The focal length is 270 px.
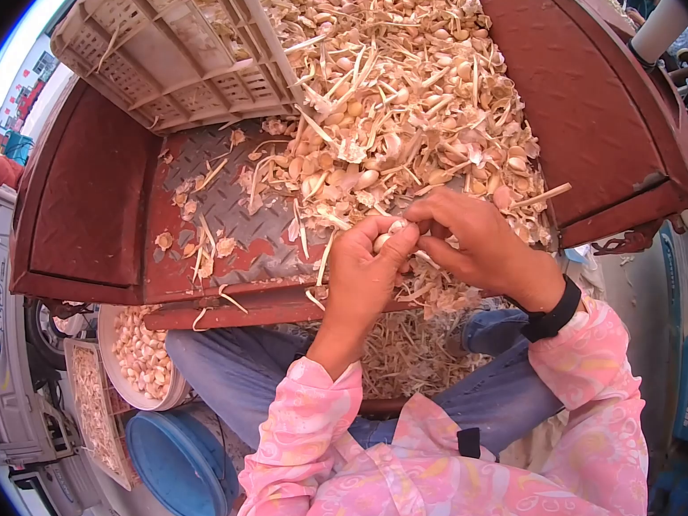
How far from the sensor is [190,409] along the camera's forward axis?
48.8 centimetres

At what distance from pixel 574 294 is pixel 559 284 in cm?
2.1

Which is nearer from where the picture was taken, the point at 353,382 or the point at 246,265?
the point at 353,382

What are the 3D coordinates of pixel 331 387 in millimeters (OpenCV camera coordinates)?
(-12, 112, 219)

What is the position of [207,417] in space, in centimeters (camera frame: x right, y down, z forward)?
(-32.1, 36.4, 49.4)

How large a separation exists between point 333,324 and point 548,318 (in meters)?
0.192

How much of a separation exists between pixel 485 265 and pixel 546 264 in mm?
68

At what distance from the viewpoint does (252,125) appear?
37.5 centimetres

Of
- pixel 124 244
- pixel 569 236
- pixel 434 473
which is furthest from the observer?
pixel 124 244

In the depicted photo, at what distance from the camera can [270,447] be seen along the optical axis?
0.721 ft

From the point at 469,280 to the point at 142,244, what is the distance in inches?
17.62

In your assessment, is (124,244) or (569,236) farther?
(124,244)

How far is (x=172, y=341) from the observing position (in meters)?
0.347

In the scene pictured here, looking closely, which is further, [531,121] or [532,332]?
[531,121]

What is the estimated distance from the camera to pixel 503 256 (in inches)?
7.47

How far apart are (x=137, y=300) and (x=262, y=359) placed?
0.228 metres

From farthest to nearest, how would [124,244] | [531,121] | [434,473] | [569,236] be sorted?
[124,244] > [531,121] > [569,236] > [434,473]

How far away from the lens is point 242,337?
1.388ft

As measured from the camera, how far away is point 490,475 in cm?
16.1

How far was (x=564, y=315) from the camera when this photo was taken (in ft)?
0.588

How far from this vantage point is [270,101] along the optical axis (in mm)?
299

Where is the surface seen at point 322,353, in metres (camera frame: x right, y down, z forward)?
(-0.019, 0.079, 0.219)

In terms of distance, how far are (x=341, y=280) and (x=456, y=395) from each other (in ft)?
0.902
